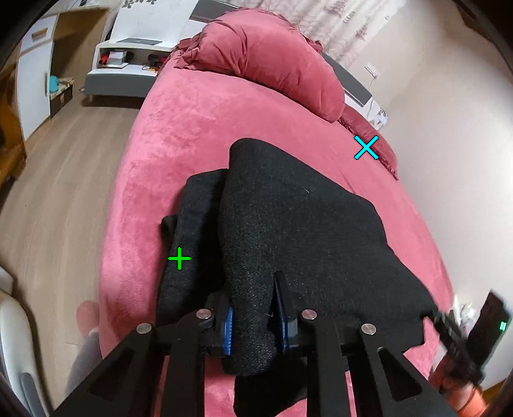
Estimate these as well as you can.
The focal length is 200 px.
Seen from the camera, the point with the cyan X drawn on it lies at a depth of 115 centimeters.
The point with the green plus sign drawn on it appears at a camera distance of 16 centimeters.
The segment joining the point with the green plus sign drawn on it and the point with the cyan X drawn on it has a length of 141 centimeters.
